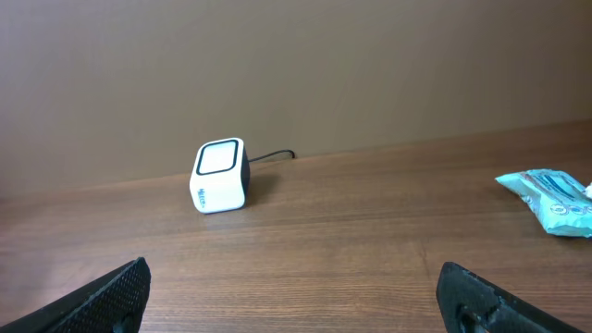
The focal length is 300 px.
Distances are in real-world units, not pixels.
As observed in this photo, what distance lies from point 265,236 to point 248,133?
0.875 feet

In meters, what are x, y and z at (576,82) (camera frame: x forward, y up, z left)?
(0.500, 0.139, -0.476)

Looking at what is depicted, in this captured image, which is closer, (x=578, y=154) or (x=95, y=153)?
(x=578, y=154)

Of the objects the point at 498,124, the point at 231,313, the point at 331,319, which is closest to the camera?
the point at 331,319

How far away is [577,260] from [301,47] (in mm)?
466

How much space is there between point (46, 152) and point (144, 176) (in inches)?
9.64

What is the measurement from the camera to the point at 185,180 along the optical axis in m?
0.651

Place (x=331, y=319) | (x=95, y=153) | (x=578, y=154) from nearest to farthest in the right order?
(x=331, y=319) < (x=578, y=154) < (x=95, y=153)

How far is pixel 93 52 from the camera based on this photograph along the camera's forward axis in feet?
1.918

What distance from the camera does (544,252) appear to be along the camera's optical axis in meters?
0.305

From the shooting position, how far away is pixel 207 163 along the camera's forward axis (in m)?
0.517

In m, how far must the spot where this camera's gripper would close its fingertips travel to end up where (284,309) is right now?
0.241

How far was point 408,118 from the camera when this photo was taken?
0.566 meters

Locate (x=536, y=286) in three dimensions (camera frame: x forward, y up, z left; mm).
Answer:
(274, -112, -224)

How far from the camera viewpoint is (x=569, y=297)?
25.9 cm

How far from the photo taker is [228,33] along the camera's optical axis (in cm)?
53.5

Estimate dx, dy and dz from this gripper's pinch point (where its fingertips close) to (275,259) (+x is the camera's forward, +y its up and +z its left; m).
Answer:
(0.282, -0.083, 0.023)

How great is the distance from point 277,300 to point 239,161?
25.0cm

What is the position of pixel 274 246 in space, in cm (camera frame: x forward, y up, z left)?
(39.9, -10.8, 2.5)

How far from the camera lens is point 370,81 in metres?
0.543

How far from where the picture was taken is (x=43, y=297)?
399 mm

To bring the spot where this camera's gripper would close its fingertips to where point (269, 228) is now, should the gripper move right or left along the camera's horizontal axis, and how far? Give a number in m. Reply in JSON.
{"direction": "left", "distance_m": 0.034}

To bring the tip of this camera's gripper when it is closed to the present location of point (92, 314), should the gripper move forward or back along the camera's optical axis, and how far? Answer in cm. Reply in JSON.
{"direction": "back", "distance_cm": 2.6}

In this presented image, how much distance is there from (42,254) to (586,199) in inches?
30.24

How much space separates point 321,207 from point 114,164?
532 millimetres

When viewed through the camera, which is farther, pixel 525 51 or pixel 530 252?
pixel 525 51
